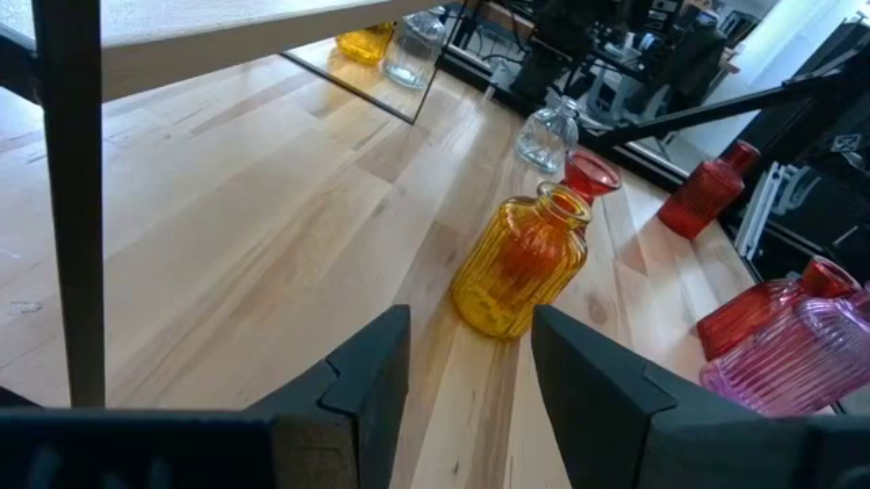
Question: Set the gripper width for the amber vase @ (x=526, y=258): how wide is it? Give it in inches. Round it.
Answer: 2

